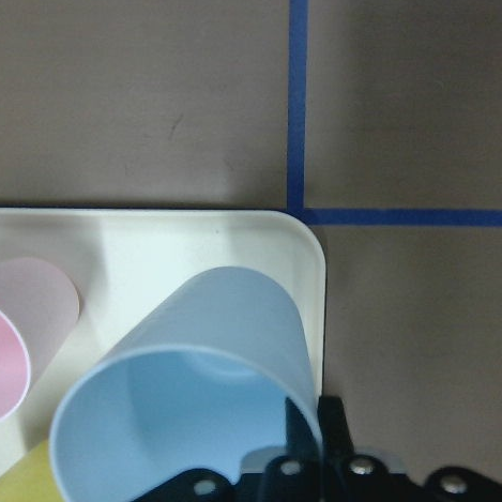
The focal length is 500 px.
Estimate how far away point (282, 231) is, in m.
0.296
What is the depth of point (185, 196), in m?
0.295
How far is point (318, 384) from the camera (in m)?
0.321
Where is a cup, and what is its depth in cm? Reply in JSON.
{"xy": [189, 394], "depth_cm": 19.9}
